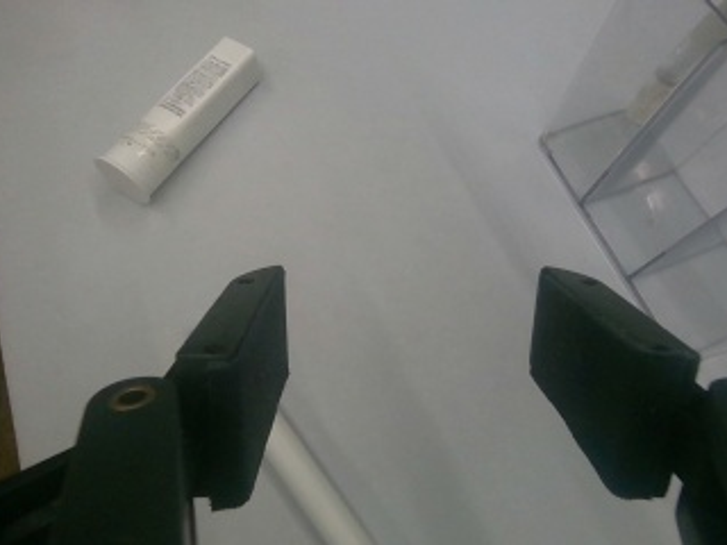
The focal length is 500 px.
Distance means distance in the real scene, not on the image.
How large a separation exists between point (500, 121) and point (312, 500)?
0.198 m

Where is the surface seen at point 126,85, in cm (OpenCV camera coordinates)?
(-12.1, -9.6, 24.9)

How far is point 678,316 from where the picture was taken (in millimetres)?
199

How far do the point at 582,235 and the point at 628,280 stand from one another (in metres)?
0.028

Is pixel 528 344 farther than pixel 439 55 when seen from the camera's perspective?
No

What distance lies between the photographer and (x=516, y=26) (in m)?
0.281

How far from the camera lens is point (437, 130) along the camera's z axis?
249 millimetres

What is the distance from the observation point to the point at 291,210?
22.7 cm

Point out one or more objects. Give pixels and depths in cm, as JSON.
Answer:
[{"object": "stick", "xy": [314, 482], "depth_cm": 17.8}]

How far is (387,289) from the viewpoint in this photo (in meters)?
0.215

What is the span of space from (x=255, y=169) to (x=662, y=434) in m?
0.202

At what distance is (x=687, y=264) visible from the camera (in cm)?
18.6

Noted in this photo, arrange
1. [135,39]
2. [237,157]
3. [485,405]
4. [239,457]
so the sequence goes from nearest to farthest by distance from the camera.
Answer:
[239,457]
[485,405]
[237,157]
[135,39]

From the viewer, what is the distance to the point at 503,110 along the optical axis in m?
0.257

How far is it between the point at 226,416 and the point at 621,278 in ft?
0.676

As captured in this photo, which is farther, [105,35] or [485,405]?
[105,35]

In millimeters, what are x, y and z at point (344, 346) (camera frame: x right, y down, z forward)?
(-8, 30, 204)

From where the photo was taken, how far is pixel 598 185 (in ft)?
0.717
